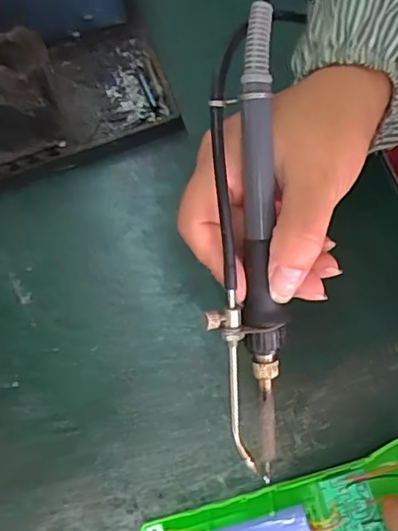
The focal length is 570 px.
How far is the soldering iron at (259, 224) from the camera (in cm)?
24.6
